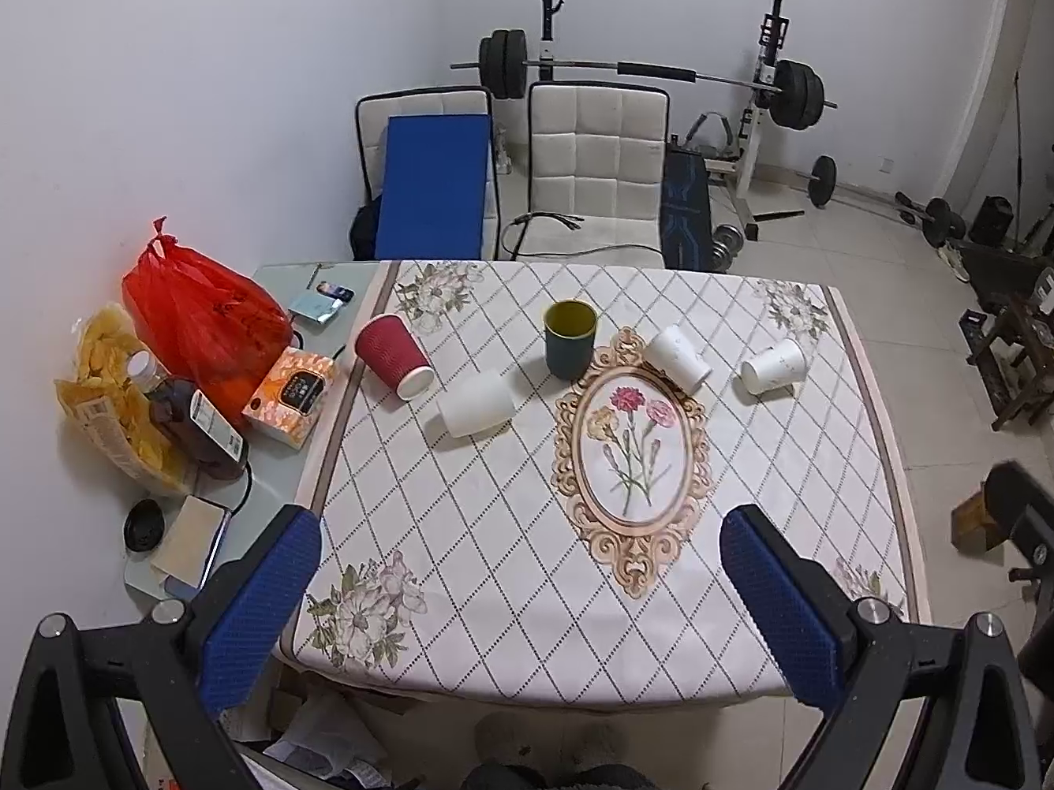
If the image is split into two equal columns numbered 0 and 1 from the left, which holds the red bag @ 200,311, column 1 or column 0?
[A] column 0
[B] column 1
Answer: [A]
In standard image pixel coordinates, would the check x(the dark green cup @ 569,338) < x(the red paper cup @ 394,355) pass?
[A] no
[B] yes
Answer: [A]
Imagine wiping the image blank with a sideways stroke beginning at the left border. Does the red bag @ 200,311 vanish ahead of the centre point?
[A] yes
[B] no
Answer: [A]
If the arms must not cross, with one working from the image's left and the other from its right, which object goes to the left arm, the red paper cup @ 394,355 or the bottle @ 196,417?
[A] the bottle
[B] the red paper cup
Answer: [A]
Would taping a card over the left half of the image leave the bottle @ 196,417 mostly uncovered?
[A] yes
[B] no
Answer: [B]
